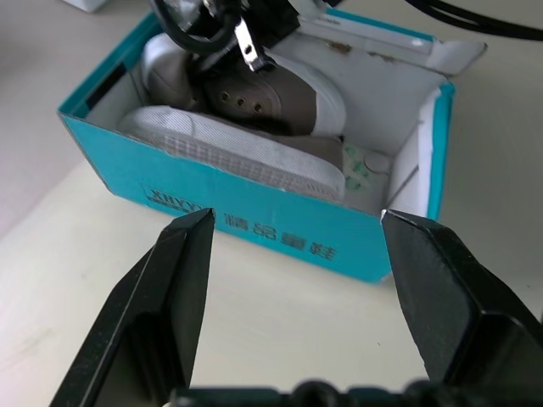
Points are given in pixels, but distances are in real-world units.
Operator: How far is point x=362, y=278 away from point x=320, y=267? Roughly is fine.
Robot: 3 cm
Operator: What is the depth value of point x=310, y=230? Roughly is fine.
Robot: 20 cm
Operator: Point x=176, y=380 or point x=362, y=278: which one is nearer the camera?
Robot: point x=176, y=380
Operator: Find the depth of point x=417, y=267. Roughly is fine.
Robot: 8 cm
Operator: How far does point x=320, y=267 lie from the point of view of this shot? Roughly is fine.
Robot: 24 cm
